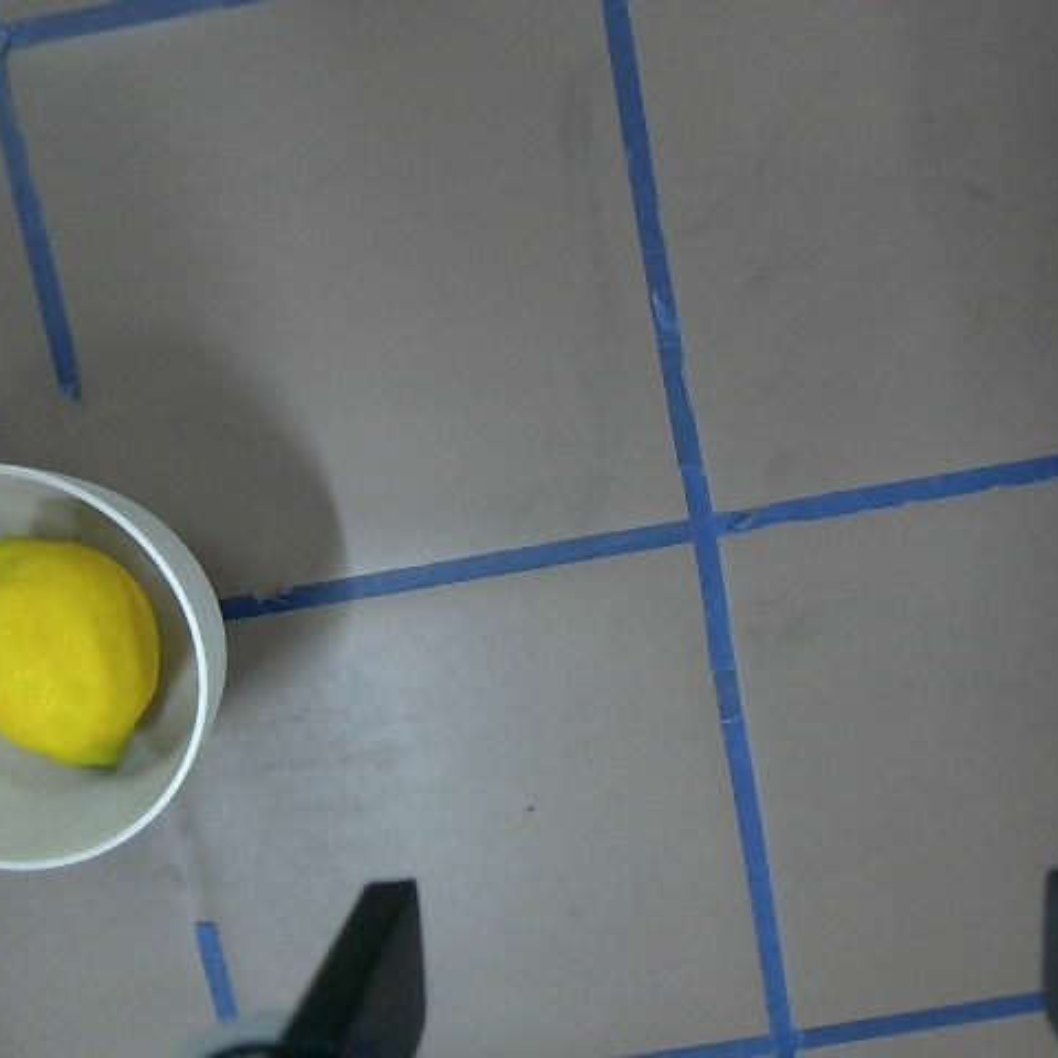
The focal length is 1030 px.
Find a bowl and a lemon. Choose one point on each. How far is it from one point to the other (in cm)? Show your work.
Bowl: pixel (73, 834), depth ≈ 38.8 cm
Lemon: pixel (56, 651), depth ≈ 37.7 cm
Offset in the image plane ≈ 7.1 cm
Depth offset = 38.8 − 37.7 = 1.1 cm
Straight-line distance = √(offset in the image plane² + depth offset²) = √(7.1² + 1.1²) = 7.2 cm
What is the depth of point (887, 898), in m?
0.46
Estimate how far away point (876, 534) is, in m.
0.43
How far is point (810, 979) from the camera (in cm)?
46.1
